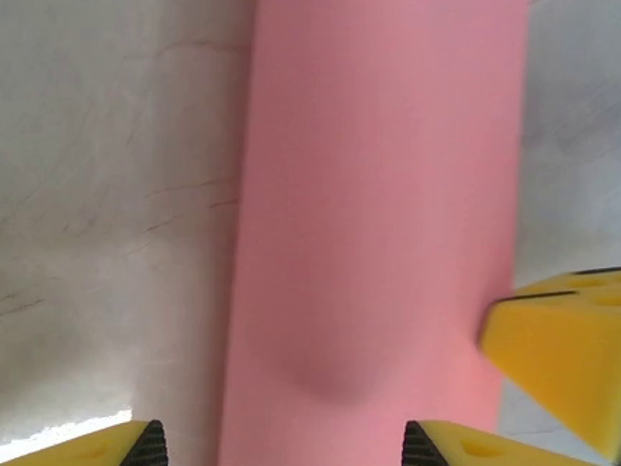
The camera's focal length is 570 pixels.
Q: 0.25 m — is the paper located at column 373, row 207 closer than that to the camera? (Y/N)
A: Y
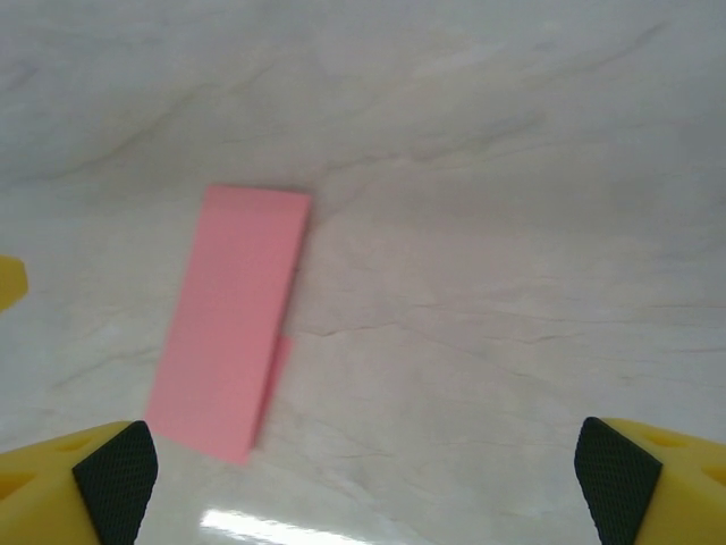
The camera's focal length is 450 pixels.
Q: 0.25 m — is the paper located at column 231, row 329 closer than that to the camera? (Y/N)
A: N
